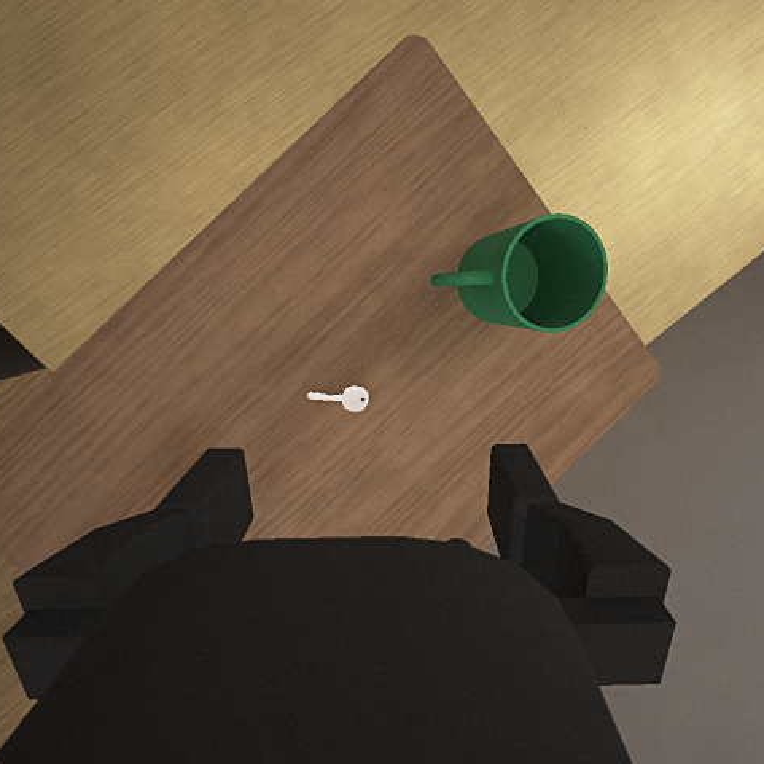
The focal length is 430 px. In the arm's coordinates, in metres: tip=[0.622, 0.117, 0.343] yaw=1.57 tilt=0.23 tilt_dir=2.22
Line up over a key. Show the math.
Key: pixel (347, 397)
Spot straight below the gripper: (336, 352)
Gap right in the image: about 0.009 m
Gap up in the image: about -0.040 m
Image right, in the arm's axes = (cos(yaw), sin(yaw)) = (cos(1.57), sin(1.57)) = (0.001, 1.000)
Image up, in the arm's axes = (-sin(yaw), cos(yaw)) = (-1.000, 0.001)
Move = gap right * image right + gap up * image up = 0.009 * (0.001, 1.000) + (-0.040) * (-1.000, 0.001) = (0.040, 0.009) m
New position = tip + move = (0.622, 0.117) + (0.040, 0.009) = (0.662, 0.126) m
Length of the move = sqrt(0.040^2 + 0.009^2) = 0.041 m
Already lined up (within 0.02 m)? 0.041 >= 0.02, so no
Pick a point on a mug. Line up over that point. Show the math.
Mug: pixel (537, 274)
Spot straight below the gripper: (336, 352)
Gap right in the image: about 0.185 m
Gap up in the image: about 0.066 m
Image right, in the arm's axes = (cos(yaw), sin(yaw)) = (cos(1.57), sin(1.57)) = (0.001, 1.000)
Image up, in the arm's axes = (-sin(yaw), cos(yaw)) = (-1.000, 0.001)
Move = gap right * image right + gap up * image up = 0.185 * (0.001, 1.000) + 0.066 * (-1.000, 0.001) = (-0.066, 0.185) m
New position = tip + move = (0.622, 0.117) + (-0.066, 0.185) = (0.556, 0.302) m
Length of the move = sqrt((-0.066)^2 + 0.185^2) = 0.196 m
Already lined up (within 0.02 m)? 0.196 >= 0.02, so no
